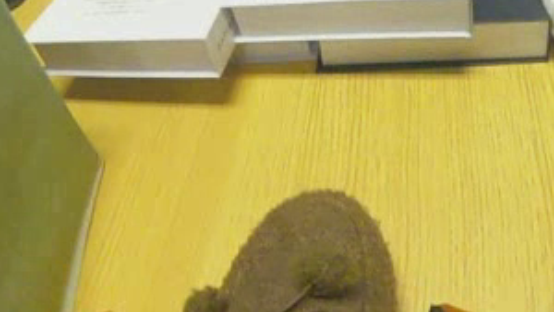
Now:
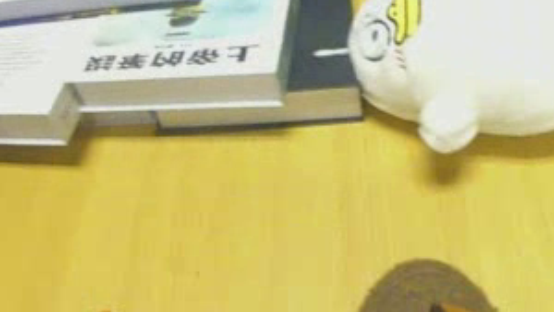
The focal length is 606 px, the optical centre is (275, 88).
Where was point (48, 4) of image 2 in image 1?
out of view
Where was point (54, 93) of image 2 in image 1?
[209, 18]
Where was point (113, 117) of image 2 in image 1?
[270, 50]
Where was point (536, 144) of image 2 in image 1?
out of view
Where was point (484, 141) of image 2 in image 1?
out of view
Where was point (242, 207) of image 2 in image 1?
[426, 149]
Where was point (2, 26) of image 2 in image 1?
out of view
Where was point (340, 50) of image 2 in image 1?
out of view
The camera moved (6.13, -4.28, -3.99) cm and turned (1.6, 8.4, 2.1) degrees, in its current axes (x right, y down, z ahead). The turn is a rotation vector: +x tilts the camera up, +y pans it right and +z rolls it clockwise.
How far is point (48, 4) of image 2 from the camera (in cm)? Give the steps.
In image 1: out of view, so can't triangulate
Estimated depth ≈ 50.3 cm
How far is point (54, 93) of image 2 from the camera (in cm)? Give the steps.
In image 1: (209, 18)
Lens distortion: too large to triangulate
Estimated depth ≈ 42.4 cm
